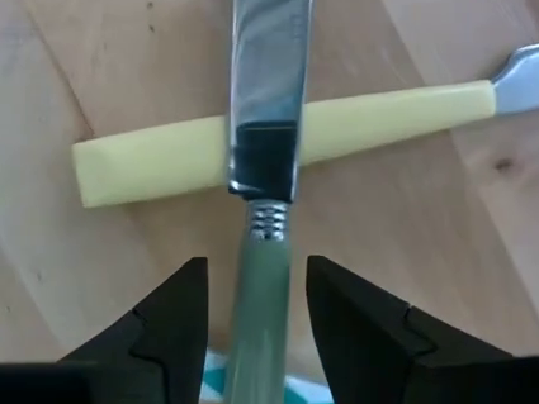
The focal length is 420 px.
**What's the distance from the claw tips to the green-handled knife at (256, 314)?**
roughly 10 millimeters

